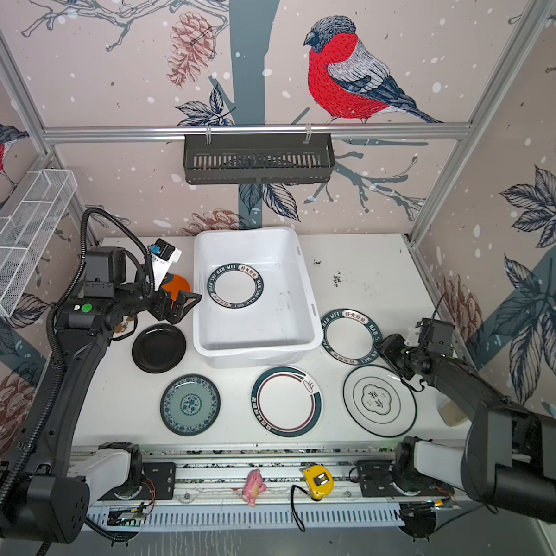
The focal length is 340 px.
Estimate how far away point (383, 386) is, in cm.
88.2
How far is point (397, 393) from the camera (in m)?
0.869
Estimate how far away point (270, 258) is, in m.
1.163
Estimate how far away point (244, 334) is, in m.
0.988
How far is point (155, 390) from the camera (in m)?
0.889
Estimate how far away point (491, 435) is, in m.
0.434
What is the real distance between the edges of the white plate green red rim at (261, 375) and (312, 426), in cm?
16.9
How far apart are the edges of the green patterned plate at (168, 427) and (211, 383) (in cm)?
14.6
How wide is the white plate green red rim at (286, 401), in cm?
18.6
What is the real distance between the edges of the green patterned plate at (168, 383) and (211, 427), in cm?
15.6
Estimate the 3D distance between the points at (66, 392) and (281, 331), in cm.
65.7
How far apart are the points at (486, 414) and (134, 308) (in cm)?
55.6
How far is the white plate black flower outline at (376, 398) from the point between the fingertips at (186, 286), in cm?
56.6
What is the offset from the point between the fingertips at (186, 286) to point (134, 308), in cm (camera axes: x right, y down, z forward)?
-7.7, 3.4, -12.4
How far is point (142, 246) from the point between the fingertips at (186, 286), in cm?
15.7
